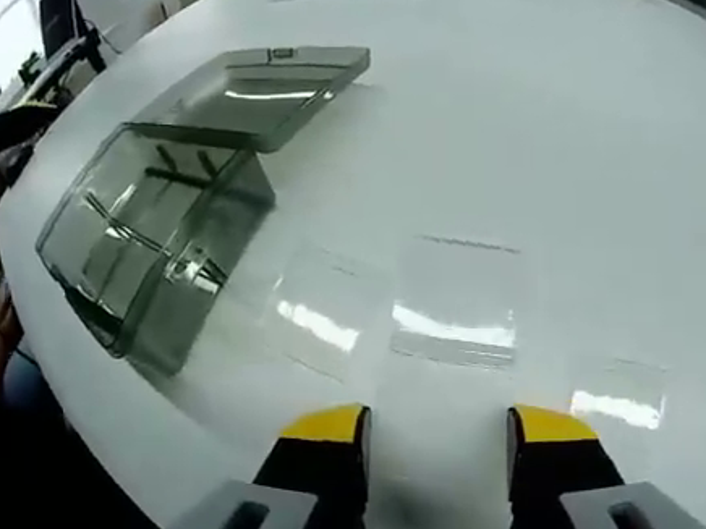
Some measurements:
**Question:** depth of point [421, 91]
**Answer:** 22.2 centimeters

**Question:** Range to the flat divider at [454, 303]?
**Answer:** 13.9 centimeters

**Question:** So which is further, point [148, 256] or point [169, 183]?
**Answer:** point [169, 183]

